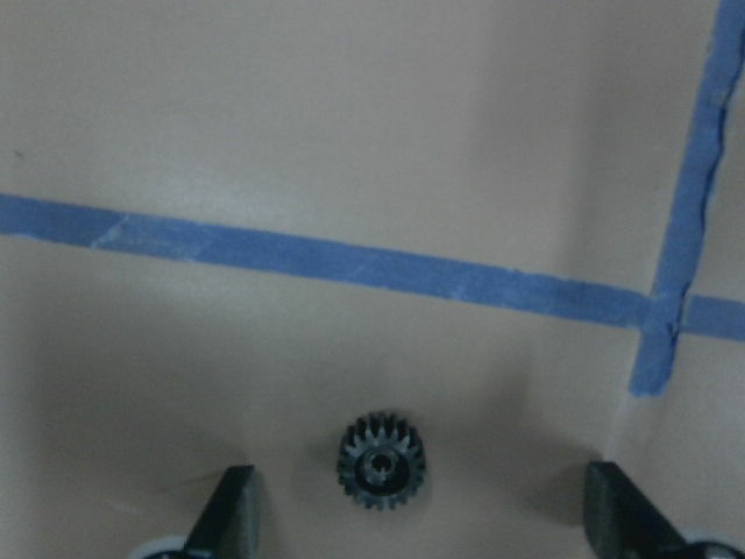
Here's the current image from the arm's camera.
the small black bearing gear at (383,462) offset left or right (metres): left 0.010
